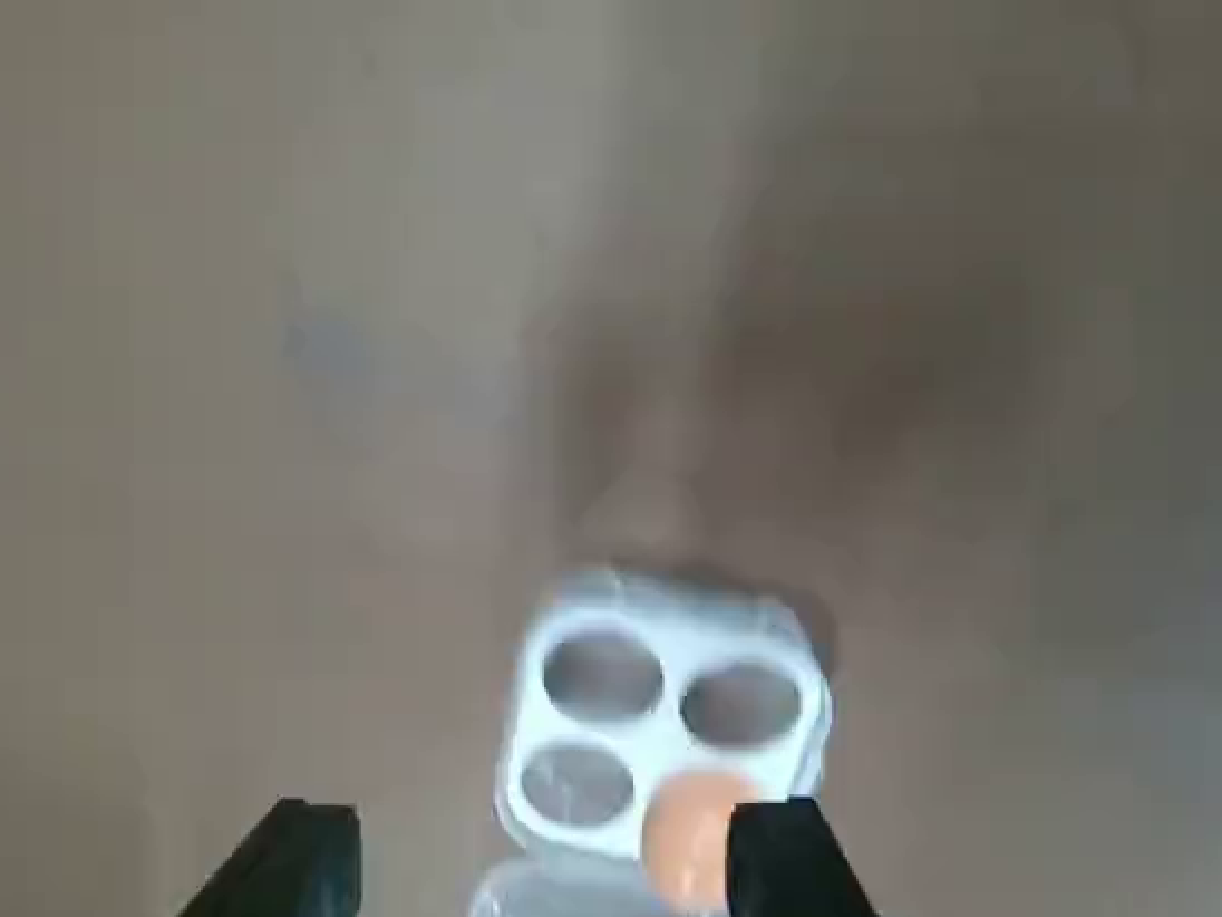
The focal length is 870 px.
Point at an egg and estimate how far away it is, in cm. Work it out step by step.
Position in the image: (690, 815)
Edge pixels: (670, 905), (712, 771)
Apparent span = √((712 − 670)² + (905 − 771)²) = 140 px
Physical span ≈ 4.5 cm
Distance = focal length × physical span ÷ apparent span = 870 × 4.5 ÷ 140 = 28.0 cm
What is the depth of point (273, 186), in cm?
25.9
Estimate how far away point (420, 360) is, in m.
0.276
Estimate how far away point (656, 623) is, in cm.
27.2
